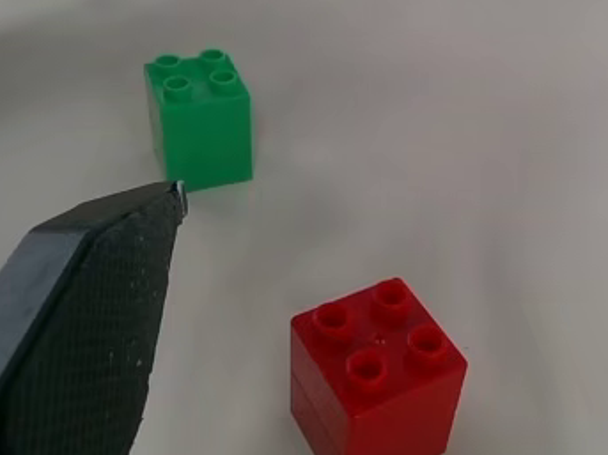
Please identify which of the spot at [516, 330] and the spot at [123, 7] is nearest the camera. The spot at [516, 330].
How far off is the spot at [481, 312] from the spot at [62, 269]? 18 cm.
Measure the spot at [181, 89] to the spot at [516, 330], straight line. 14 cm.
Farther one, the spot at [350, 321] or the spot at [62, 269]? The spot at [350, 321].
